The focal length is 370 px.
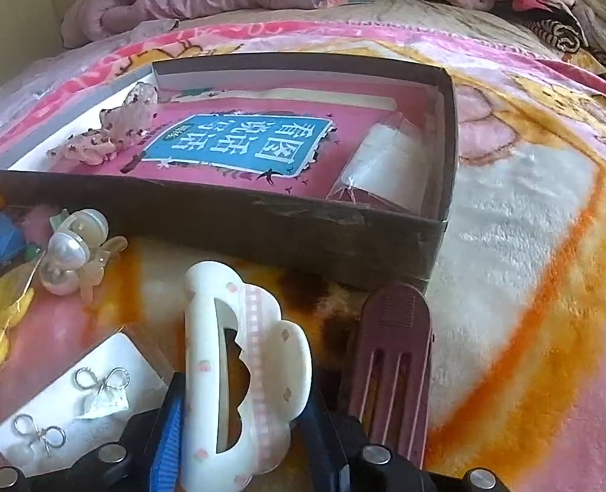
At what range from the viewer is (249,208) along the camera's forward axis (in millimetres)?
137

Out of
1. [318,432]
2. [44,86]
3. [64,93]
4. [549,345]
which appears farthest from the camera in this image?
[44,86]

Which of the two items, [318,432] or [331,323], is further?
[331,323]

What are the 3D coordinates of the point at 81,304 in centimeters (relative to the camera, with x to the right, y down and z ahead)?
(-10.2, 2.5, 14.6)

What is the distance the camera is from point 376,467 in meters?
0.067

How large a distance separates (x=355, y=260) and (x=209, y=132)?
17.1 cm

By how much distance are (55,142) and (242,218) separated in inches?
9.24

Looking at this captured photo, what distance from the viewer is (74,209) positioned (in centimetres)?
17.6

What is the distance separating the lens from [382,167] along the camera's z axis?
6.99 inches

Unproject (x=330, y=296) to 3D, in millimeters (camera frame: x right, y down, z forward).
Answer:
(11, 20, 145)

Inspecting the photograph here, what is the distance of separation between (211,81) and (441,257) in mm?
300

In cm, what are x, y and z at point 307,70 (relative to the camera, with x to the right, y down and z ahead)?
(0.9, -16.3, 31.3)

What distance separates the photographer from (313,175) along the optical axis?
207 mm

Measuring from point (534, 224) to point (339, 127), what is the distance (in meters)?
0.146

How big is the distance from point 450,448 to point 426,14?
1.158 meters

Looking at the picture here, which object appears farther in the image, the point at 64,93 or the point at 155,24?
the point at 155,24

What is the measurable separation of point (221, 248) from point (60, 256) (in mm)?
73

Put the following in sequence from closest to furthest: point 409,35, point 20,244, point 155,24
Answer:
point 20,244 < point 409,35 < point 155,24

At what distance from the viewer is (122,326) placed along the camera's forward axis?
0.443ft

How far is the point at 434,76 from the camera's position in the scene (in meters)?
0.273

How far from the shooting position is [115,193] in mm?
157

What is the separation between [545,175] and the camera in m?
0.211

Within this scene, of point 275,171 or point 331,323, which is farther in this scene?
point 275,171
